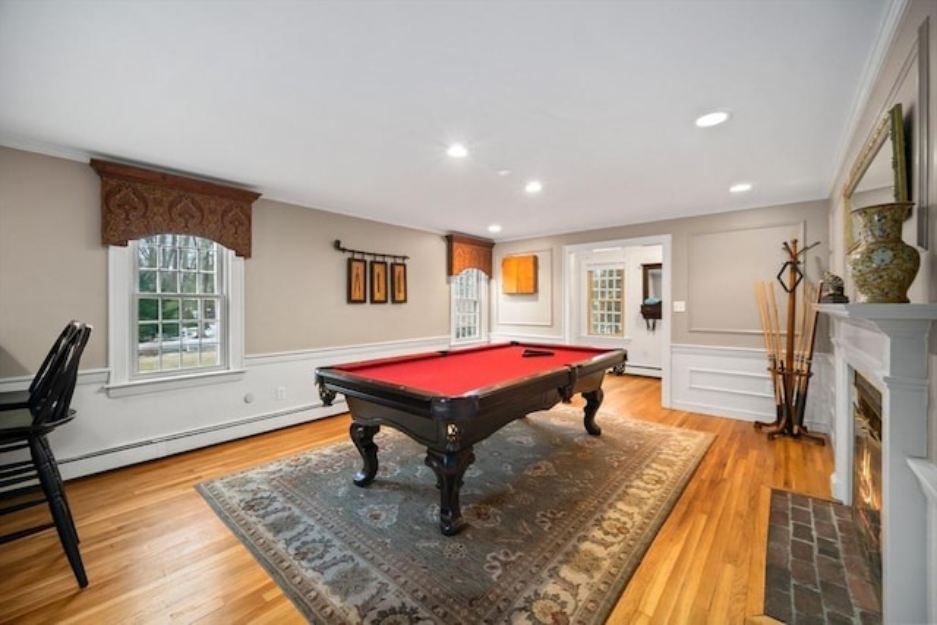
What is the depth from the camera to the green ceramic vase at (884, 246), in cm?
122.3
